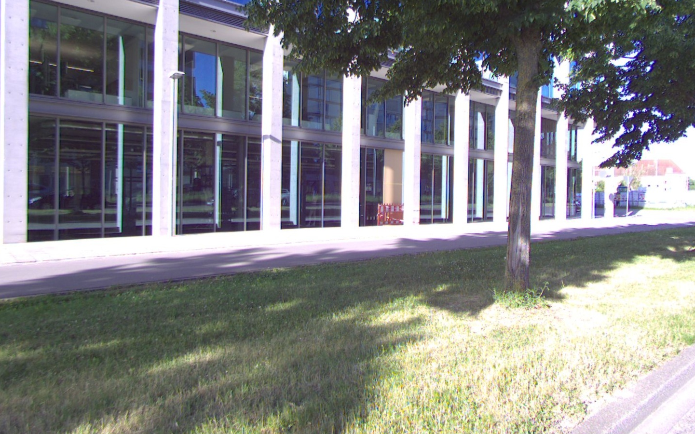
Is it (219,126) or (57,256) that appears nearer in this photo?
(57,256)

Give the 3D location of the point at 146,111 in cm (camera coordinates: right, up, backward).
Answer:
(-645, 326, -1505)

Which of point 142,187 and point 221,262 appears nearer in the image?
point 221,262

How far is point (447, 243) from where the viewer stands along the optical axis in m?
14.3

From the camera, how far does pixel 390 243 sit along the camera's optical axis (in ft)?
44.5

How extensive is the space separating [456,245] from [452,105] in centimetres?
1685

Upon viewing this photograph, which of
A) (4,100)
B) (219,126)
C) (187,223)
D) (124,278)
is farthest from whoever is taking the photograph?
(187,223)

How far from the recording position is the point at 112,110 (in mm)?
14401

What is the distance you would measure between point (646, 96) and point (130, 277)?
13.5 m

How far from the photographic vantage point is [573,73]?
1603 centimetres

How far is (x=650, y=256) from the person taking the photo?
1175 cm

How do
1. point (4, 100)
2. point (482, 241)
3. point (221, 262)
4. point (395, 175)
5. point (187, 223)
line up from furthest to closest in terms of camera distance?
point (395, 175)
point (187, 223)
point (482, 241)
point (4, 100)
point (221, 262)

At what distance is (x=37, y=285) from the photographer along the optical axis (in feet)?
23.6

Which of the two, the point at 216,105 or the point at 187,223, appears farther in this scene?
the point at 187,223

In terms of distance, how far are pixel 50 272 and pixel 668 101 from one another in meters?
14.3

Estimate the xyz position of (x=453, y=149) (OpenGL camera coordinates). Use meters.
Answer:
(5.71, 3.56, -25.98)

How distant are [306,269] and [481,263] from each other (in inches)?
141

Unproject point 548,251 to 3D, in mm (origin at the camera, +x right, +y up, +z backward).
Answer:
(4880, -799, -11861)

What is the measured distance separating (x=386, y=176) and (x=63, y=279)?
55.1 feet

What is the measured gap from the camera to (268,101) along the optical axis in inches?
635

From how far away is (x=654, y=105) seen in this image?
14.2 metres

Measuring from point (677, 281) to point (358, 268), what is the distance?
5.29m

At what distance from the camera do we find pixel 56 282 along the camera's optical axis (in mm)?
7434
